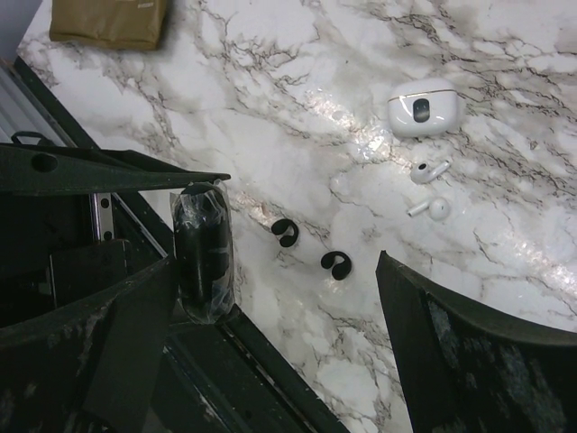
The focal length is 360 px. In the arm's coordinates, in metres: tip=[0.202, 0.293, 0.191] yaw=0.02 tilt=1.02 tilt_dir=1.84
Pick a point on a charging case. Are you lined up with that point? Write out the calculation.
Charging case: pixel (424, 105)
Spot straight below the gripper: (359, 259)
Offset right in the picture ≈ 0.060 m
Offset up in the picture ≈ 0.119 m
Picture right, in the arm's axes = (cos(yaw), sin(yaw)) = (cos(0.02), sin(0.02)) = (1.000, 0.020)
Picture up, in the arm's axes = (-sin(yaw), cos(yaw)) = (-0.020, 1.000)
Move = offset right * picture right + offset up * picture up = 0.060 * (1.000, 0.020) + 0.119 * (-0.020, 1.000) = (0.058, 0.120) m
Goal = tip + move = (0.202, 0.293) + (0.058, 0.120) = (0.260, 0.413) m
Length of the move = sqrt(0.058^2 + 0.120^2) = 0.133 m
Lined up (within 0.02 m)? 0.133 >= 0.02, so no
